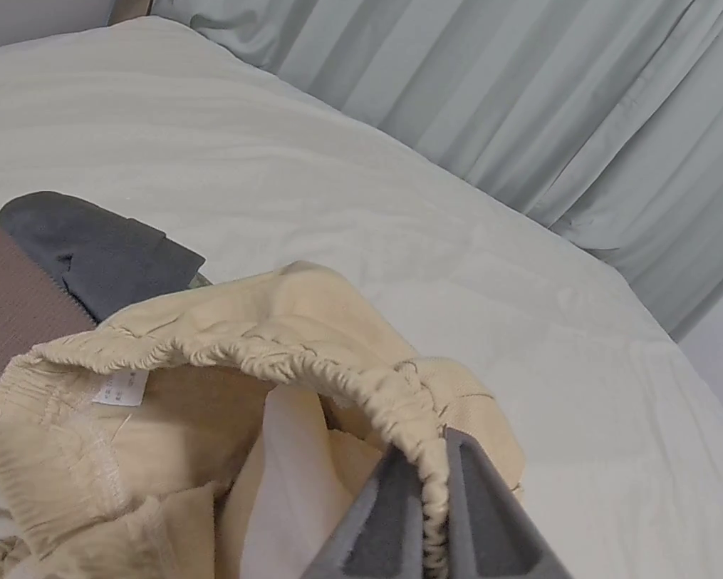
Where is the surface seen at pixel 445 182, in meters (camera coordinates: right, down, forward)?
(0.227, -0.291, 0.966)

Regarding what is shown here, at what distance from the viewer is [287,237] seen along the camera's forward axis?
41.5 centimetres

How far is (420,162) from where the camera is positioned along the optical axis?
1.007m

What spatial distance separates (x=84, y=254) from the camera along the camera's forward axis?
0.207m

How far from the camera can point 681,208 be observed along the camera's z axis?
1177 mm

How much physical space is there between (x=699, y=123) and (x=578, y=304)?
3.264 ft

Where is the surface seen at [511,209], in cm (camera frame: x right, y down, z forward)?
(49.9, -26.3, 115.0)

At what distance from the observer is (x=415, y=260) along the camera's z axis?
52.7cm

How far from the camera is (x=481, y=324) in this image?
0.487 meters

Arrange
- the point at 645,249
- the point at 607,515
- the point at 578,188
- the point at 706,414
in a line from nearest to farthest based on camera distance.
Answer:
1. the point at 607,515
2. the point at 706,414
3. the point at 578,188
4. the point at 645,249

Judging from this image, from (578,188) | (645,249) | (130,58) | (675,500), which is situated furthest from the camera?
(645,249)

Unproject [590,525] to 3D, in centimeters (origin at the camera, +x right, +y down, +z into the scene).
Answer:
(21.4, 24.4, 29.2)

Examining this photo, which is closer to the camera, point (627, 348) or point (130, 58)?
point (130, 58)

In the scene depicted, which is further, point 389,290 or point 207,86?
point 207,86

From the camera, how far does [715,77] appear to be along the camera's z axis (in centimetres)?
81.4

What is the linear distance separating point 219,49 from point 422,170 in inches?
24.51

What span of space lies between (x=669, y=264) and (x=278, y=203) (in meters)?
1.793

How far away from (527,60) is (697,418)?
108.3 centimetres

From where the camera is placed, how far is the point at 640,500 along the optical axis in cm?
34.2

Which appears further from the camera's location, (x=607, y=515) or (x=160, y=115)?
(x=160, y=115)

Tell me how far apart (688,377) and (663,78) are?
974 mm

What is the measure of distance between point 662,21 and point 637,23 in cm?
11.8

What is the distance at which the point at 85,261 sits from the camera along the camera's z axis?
20.4 cm
